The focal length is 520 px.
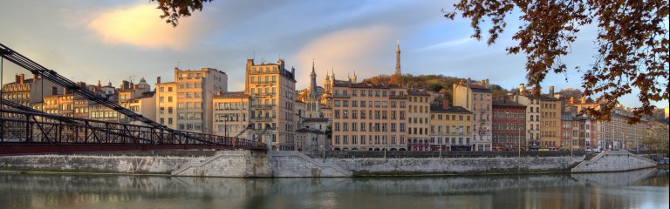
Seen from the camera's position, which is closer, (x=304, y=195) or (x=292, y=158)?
(x=304, y=195)

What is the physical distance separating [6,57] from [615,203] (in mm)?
43293

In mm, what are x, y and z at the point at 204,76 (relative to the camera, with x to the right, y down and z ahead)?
(-19712, -4285, 78438)

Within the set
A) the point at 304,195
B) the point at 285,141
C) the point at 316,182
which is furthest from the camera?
the point at 285,141

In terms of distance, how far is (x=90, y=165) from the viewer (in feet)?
208

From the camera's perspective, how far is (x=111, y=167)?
62.8 meters

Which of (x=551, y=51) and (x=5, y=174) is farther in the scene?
(x=5, y=174)

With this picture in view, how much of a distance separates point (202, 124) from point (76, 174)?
756 inches

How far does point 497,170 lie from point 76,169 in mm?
52679

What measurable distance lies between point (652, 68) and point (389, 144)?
69715 millimetres

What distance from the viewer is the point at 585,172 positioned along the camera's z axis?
233 ft

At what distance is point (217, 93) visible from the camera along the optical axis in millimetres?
79312

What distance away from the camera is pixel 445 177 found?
205 ft

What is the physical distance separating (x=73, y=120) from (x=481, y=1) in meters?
27.8

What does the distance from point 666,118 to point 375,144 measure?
7342cm

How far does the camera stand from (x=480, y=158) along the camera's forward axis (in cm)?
6538

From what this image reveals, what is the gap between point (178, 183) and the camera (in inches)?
2110

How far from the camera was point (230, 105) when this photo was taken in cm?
7519

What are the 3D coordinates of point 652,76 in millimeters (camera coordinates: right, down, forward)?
(6357, -567, 10375)

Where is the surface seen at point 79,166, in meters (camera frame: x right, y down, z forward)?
(-31.47, 7.69, 64.00)

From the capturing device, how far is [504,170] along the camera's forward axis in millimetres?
66500

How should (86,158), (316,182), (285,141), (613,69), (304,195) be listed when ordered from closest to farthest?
(613,69), (304,195), (316,182), (86,158), (285,141)

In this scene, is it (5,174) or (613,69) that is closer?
(613,69)
